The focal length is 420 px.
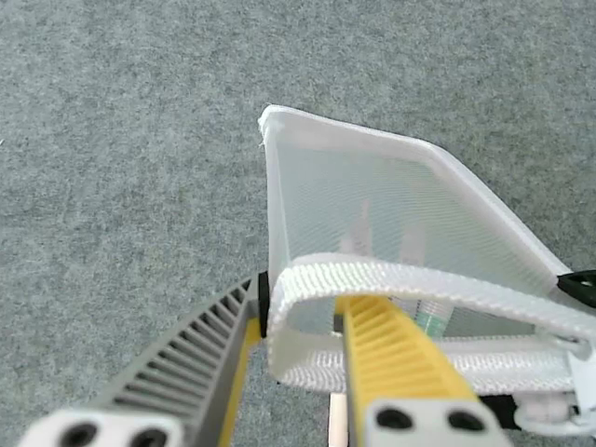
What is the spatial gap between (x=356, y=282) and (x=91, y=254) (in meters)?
0.215

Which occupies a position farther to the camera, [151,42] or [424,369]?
[151,42]

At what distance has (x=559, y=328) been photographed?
0.351 ft

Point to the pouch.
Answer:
[372, 214]

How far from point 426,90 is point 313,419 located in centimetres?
23.8

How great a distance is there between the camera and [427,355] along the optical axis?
0.088 m

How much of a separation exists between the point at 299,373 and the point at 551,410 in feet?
0.226

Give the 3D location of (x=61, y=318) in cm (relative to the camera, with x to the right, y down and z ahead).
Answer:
(-13.8, 6.0, 26.0)

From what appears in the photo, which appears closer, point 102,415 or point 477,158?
point 102,415

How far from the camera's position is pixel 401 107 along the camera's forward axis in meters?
0.304

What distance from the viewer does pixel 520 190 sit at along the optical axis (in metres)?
0.300

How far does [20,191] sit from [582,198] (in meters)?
0.383

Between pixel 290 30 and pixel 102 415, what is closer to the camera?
pixel 102 415

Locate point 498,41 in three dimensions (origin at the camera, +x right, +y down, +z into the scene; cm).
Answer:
(16.0, -13.5, 32.2)

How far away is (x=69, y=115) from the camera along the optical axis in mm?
283

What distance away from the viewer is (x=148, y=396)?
7.8 cm

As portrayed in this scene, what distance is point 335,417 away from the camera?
10.01 inches

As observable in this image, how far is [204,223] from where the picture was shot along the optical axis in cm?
27.7
